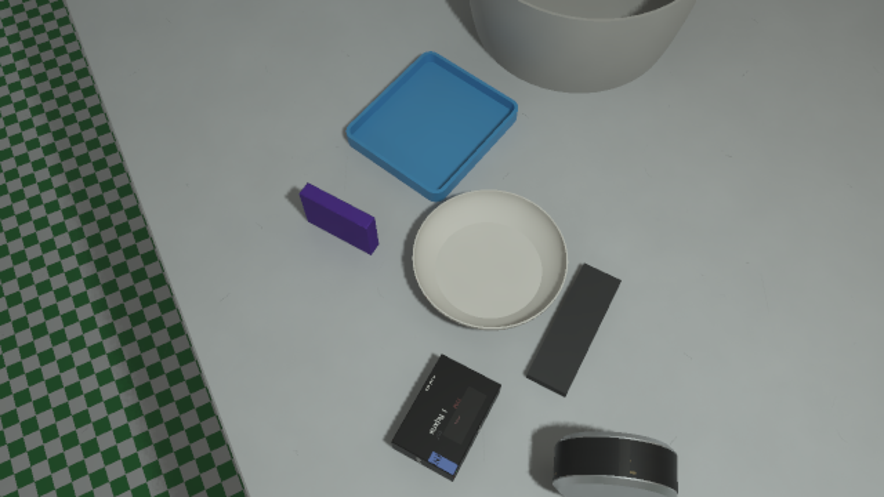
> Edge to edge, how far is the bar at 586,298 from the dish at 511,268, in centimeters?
about 1.2 centimetres
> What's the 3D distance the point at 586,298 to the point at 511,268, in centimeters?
about 6.8 centimetres
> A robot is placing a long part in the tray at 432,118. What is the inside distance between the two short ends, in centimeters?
about 12.1 centimetres
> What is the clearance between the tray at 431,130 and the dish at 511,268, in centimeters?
about 1.9 centimetres
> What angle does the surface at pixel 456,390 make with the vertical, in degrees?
about 90 deg
